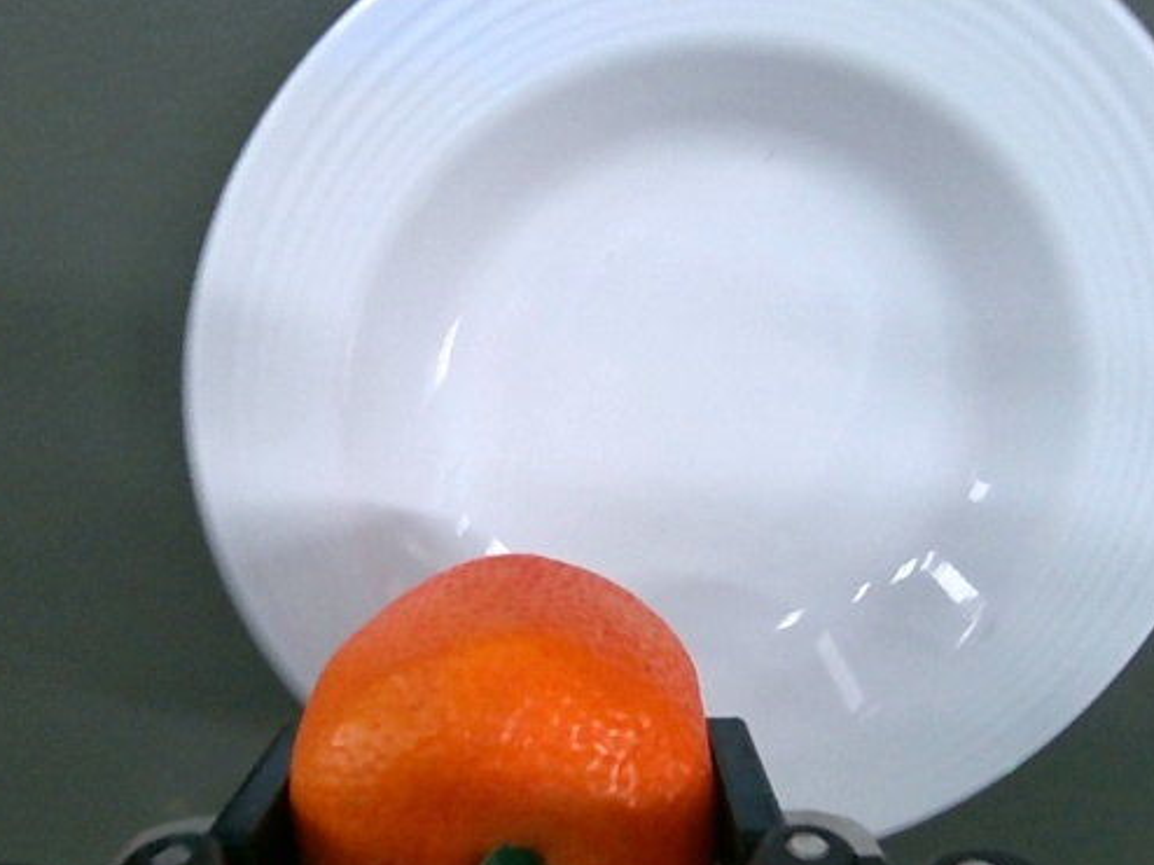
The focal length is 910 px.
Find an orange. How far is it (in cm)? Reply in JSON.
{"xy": [503, 767], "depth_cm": 11.6}
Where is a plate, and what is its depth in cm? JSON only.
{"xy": [751, 253], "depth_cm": 19.8}
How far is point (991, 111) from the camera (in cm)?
17.6
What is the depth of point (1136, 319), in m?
0.184
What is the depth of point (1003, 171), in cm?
18.2
